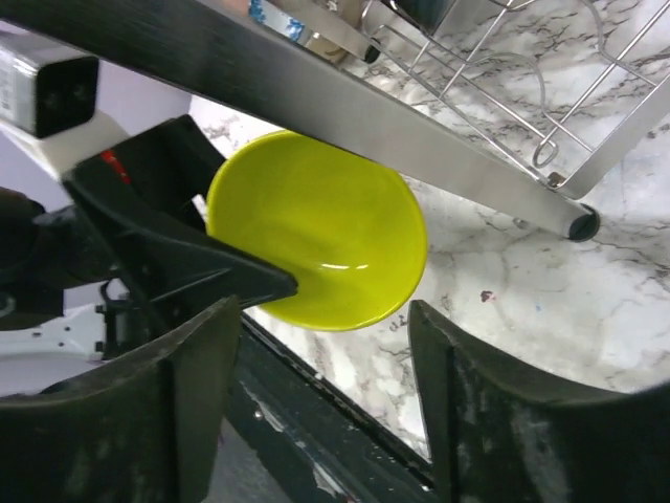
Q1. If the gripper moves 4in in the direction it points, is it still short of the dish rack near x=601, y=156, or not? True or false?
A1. false

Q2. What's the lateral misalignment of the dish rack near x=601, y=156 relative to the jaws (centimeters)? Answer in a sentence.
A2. Relative to the jaws, the side-to-side position of the dish rack near x=601, y=156 is 12.8cm to the right.

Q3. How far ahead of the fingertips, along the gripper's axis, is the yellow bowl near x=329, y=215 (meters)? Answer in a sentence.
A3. Ignoring sideways offset, the yellow bowl near x=329, y=215 is ahead of the fingertips along the tool axis by 0.088m.

